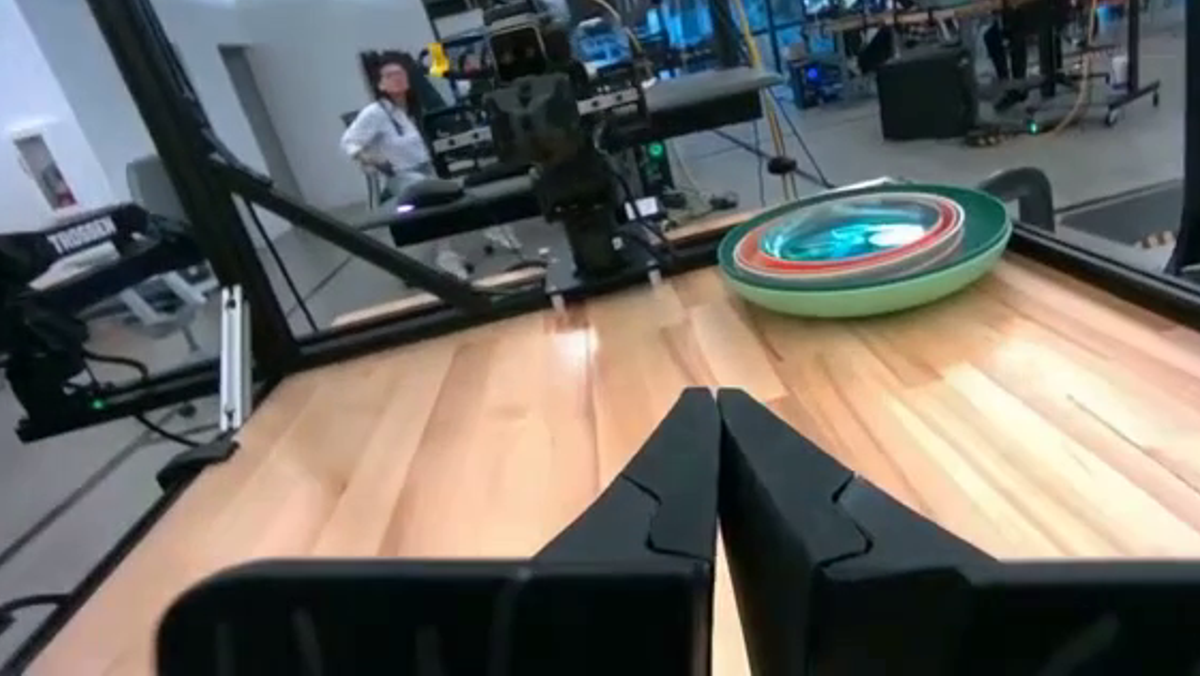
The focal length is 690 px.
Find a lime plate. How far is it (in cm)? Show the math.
Pixel: (850, 298)
Edge pixels: (725, 271), (1009, 232)
Size in pixels = √((1009 − 725)² + (271 − 232)²) = 287 px
Physical size ≈ 22.5 cm
Depth = focal length × physical size / size in pixels = 690 × 22.5 / 287 = 54.1 cm
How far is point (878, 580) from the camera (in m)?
0.052
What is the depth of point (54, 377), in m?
0.691
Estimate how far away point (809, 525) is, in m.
0.065
